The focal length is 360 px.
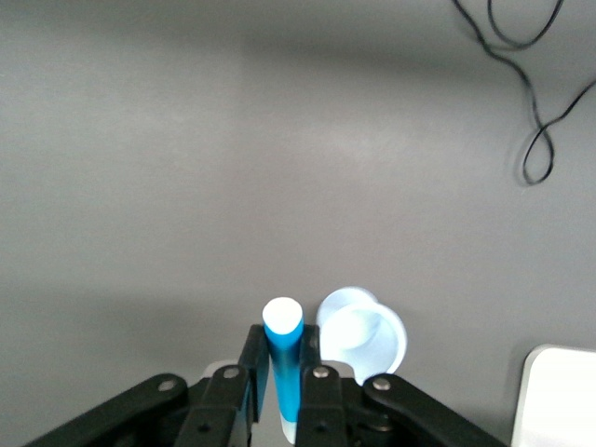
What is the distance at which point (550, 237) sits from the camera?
0.482 m

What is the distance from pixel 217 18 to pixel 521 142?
42.8 cm

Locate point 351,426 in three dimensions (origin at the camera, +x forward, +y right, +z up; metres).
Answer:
(0.107, 0.015, -0.060)

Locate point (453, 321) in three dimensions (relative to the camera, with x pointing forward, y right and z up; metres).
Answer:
(0.483, 0.205, -0.130)

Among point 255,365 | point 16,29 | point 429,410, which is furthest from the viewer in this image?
point 16,29

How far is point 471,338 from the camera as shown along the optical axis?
48.5 cm

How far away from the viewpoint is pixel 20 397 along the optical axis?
1.526 feet

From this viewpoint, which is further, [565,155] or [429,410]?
[565,155]

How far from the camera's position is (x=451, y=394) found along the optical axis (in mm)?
487

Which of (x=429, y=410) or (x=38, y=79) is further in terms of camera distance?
(x=38, y=79)

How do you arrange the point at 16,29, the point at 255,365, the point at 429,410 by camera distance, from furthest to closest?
the point at 16,29, the point at 255,365, the point at 429,410

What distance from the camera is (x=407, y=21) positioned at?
0.462 meters

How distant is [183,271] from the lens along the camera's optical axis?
1.527 feet

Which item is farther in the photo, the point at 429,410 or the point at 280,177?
the point at 280,177

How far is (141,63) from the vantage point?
0.451m

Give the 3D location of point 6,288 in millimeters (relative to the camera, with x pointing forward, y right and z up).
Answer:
(458, -378, -81)

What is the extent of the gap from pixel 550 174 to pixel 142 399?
1.796ft

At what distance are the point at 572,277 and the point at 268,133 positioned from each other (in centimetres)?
45.2

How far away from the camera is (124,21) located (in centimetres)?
44.8

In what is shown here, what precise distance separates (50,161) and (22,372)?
10.88 inches

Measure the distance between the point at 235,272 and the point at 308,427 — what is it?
0.393m

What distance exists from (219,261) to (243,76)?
9.37 inches

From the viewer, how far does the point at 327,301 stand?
46.8 cm
